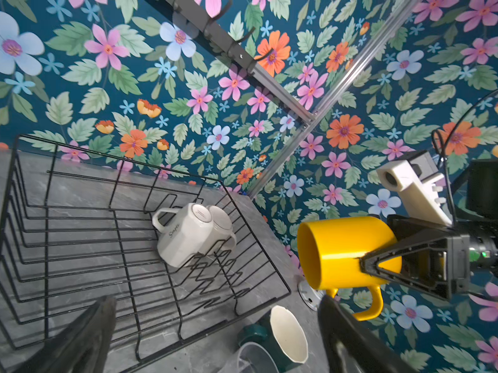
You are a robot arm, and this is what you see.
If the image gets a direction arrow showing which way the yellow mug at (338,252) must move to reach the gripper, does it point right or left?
left
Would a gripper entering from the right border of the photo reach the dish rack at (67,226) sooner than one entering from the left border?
no
